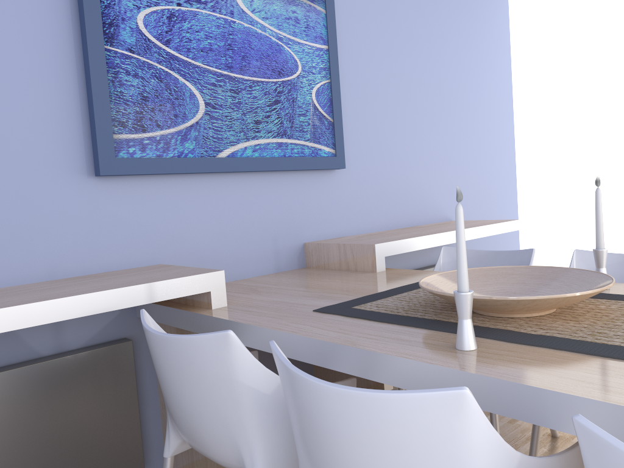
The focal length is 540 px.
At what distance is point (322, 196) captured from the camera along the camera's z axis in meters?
2.74

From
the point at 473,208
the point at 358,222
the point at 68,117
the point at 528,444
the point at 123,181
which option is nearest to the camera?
the point at 68,117

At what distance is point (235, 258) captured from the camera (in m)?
2.39

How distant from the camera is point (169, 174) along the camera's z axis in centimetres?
218

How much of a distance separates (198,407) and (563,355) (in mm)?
797

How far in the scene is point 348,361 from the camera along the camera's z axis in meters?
1.24

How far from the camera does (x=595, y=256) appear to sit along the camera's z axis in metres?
1.65

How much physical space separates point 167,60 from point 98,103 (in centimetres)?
34

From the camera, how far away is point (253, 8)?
2.37 metres

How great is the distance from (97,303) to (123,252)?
55 cm

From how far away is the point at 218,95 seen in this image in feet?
7.38

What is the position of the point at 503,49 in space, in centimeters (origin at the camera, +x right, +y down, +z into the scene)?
(141, -135, 396)

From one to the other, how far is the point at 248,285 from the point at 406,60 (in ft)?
5.83

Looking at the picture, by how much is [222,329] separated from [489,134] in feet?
9.35

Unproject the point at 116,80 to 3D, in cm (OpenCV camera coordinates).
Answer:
(-71, -56, 196)

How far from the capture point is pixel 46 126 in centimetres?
187

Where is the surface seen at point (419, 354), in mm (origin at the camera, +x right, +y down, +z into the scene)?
(226, 253, 1137)

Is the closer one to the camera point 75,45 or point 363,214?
point 75,45

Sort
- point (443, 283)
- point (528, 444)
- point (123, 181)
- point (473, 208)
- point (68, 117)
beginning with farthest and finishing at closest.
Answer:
point (473, 208) > point (528, 444) > point (123, 181) > point (68, 117) > point (443, 283)

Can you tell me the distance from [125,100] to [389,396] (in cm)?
161

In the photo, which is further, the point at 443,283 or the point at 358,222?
the point at 358,222

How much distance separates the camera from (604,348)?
1.07 m

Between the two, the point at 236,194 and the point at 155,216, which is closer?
the point at 155,216
